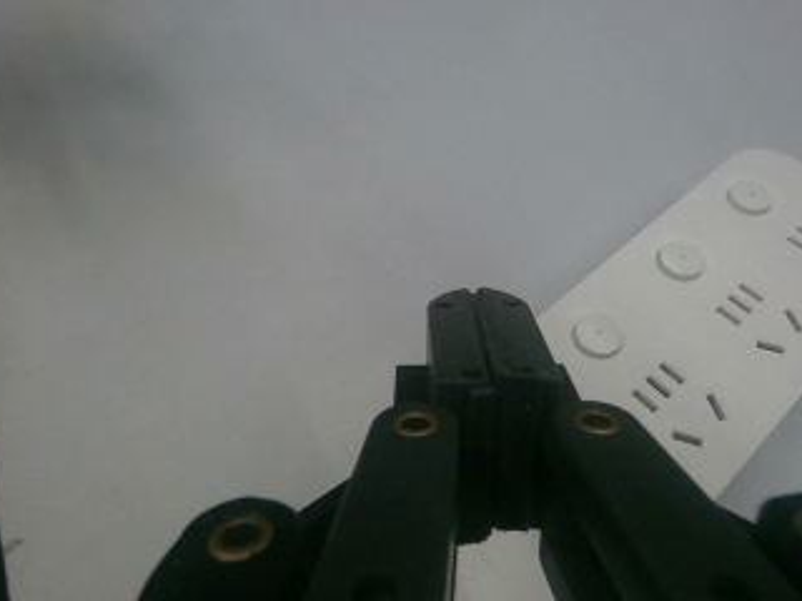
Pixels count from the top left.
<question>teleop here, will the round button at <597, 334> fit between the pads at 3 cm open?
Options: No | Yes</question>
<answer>Yes</answer>
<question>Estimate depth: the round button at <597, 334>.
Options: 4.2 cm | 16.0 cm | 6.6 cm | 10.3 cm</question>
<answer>16.0 cm</answer>
